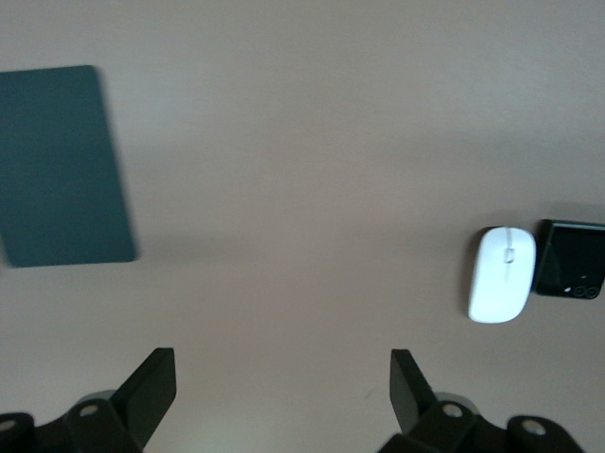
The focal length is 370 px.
I need to center on the mouse. Shift left or right? Answer: Right.
Give the along-axis distance from the fingertip plane to the mouse. No need to be exact. Answer: 22 cm.
